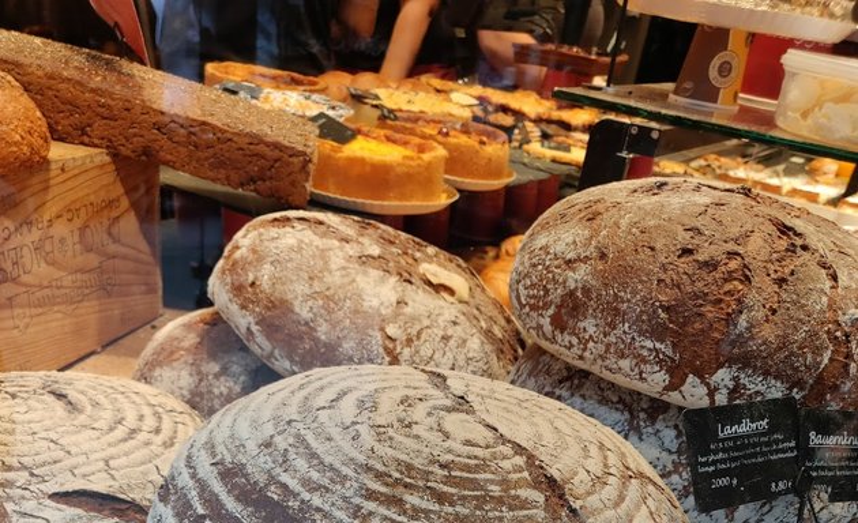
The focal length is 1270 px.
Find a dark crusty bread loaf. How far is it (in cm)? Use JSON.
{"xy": [356, 298], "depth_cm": 122.1}
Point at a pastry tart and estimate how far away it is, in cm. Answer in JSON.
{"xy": [382, 168], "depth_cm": 159.3}
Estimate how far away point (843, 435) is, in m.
1.076
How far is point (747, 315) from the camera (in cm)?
105.7
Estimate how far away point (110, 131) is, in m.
1.420
